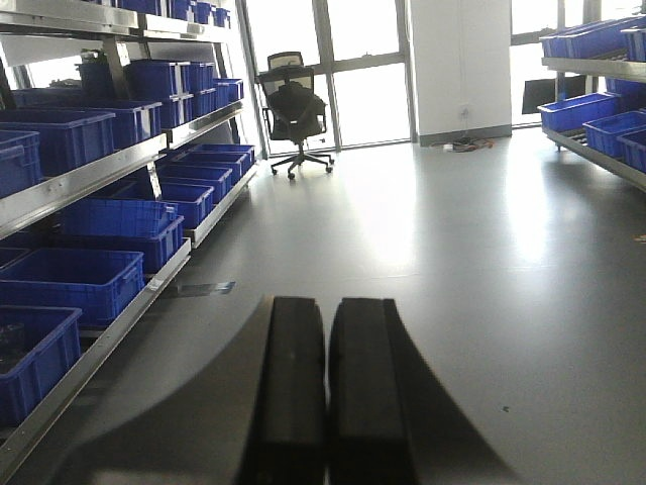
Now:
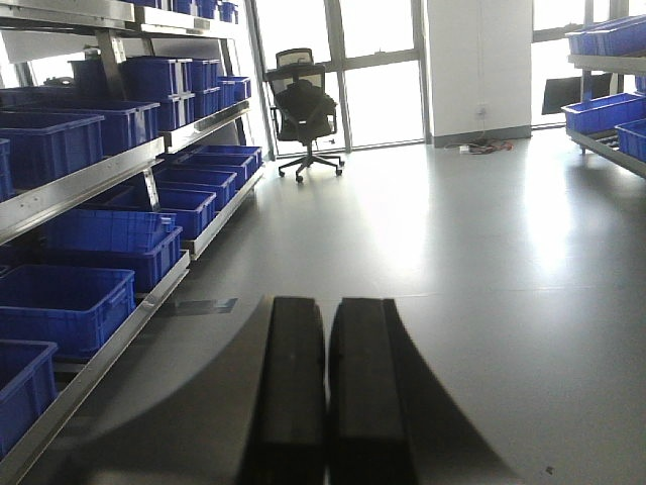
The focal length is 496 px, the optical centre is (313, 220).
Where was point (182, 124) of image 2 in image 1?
[181, 122]
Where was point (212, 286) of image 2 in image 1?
[211, 272]
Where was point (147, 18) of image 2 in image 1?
[149, 25]
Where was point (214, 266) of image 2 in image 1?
[212, 254]
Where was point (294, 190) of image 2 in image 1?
[286, 186]
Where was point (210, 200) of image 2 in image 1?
[208, 193]
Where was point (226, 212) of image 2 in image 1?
[223, 206]
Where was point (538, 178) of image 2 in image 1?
[515, 172]
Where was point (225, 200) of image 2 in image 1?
[222, 194]
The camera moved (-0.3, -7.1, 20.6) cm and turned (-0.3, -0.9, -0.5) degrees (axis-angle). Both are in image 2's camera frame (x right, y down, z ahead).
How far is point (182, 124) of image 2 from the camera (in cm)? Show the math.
Match in image 1: (181, 122)
Lens distortion: small
Without the rotation = (181, 122) rotated by (0.3, 0.9, 0.5) degrees = (190, 119)
Disparity in x = 190 - 182 = 8 px, too small to triangulate
Depth by eye ≈ 245.9 cm
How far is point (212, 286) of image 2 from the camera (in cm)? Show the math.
Match in image 1: (211, 272)
Lens distortion: small
Without the rotation = (211, 272) rotated by (0.3, 0.9, 0.5) degrees = (219, 268)
Disparity in y = 268 - 286 = -18 px
Pixels from centre = 268 - 220 = 48 px
Depth = (focal length · move down - pixels from centre · move ahead) / disparity = (496 · (-7.1) - 48 · 20.6) / (-18) = (-3521.6 - 988.8) / (-18) = -4510.4 / (-18) = 250.6 cm
